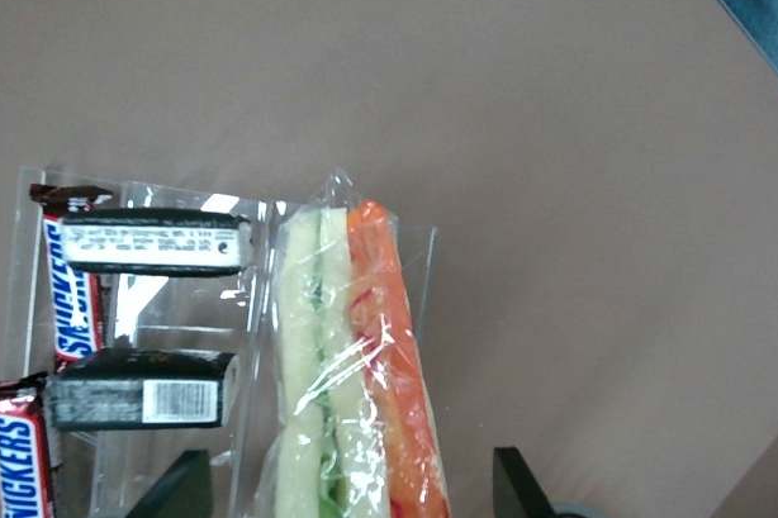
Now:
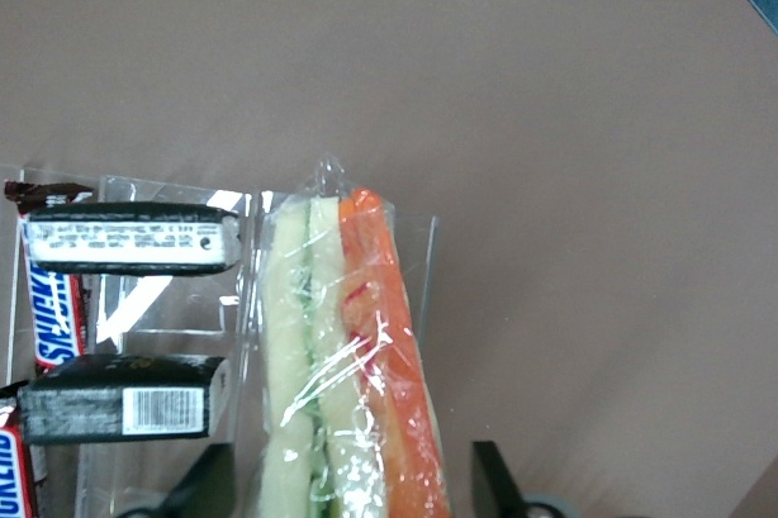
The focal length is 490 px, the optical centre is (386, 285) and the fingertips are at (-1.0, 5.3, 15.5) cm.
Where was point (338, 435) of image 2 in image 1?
[345, 423]
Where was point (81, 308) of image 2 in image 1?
[99, 304]
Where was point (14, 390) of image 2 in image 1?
[33, 381]
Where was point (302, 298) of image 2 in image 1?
[313, 301]
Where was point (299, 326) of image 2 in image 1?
[311, 326]
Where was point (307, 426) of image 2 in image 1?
[318, 414]
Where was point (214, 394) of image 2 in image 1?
[227, 387]
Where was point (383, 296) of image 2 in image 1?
[386, 301]
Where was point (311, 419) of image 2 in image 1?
[321, 409]
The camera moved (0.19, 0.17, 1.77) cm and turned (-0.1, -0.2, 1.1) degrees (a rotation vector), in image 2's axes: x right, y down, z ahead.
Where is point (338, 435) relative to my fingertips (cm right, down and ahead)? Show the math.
Match in image 1: (345, 423)
Lens distortion: small
Without the rotation = (345, 423) rotated by (0.1, 0.2, -1.1) degrees = (349, 423)
Parallax in y = 423 − 435 = -12 px
Pixels from centre = 423 − 285 = 138 px
Depth = (focal length × move down − pixels from centre × move ahead) ÷ parallax = (490 × 0.17 − 138 × 1.77) ÷ (-12) = (83.3 − 244.26) ÷ (-12) = -160.96 ÷ (-12) = 13.4 cm
Right of the camera = (x − centre x) × depth ÷ focal length = (338 − 386) × 13.4 ÷ 490 = -1.3 cm
Down from the camera = (y − centre y) × depth ÷ focal length = (435 − 285) × 13.4 ÷ 490 = 4.1 cm
From the fingertips = (right, down, depth) − fingertips = (-1.3, 4.1, 13.4) − (-1.0, 5.3, 15.5) = (-0.3, -1.2, -2.1) cm
Between the fingers? maybe
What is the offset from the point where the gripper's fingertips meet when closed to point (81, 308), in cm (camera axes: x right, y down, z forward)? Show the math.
Match in image 1: (99, 304)
Lens distortion: small
Without the rotation = (99, 304) rotated by (0.1, 0.2, -1.1) degrees = (102, 309)
Parallax in x = 102 − 81 = 21 px
Pixels from centre = 102 − 386 = -284 px
Depth = (focal length × move right − pixels from centre × move ahead) ÷ parallax = (490 × 0.19 − (-284) × 1.77) ÷ 21 = (93.1 − (-502.68)) ÷ 21 = 595.78 ÷ 21 = 28.4 cm
Right of the camera ≈ -17.9 cm
Down from the camera ≈ 1.3 cm
From the fingertips = (right, down, depth) − fingertips = (-17.9, 1.3, 28.4) − (-1.0, 5.3, 15.5) = (-16.9, -4.0, 12.9) cm
Between the fingers? no
